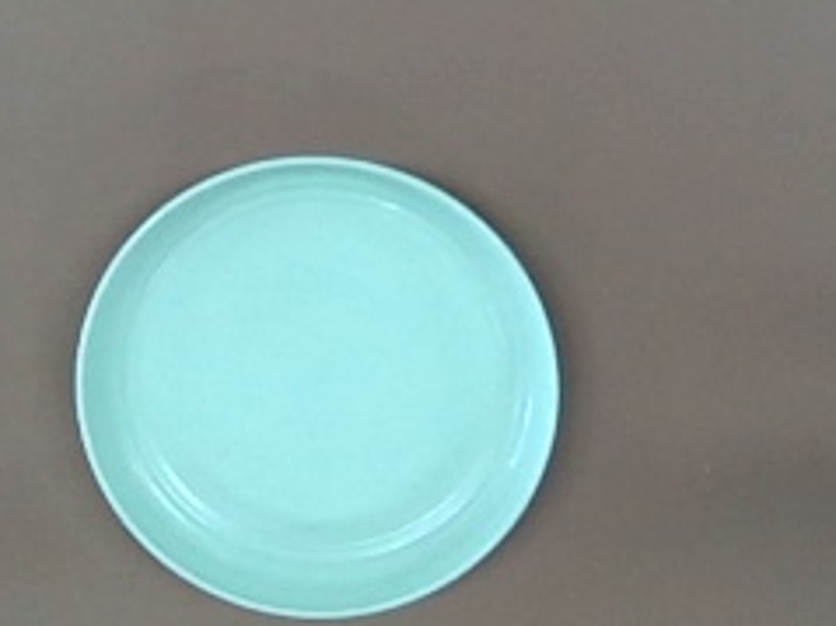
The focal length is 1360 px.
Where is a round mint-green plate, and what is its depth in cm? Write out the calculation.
Location: (320, 351)
Edges: (78, 388), (557, 388)
Apparent size = 557 − 78 = 479 px
Real size ≈ 19.8 cm
Distance from the camera = focal length × real size / apparent size = 1360 × 19.8 / 479 = 56.2 cm
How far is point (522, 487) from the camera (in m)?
0.565
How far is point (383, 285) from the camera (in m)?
0.566
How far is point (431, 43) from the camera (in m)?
0.550
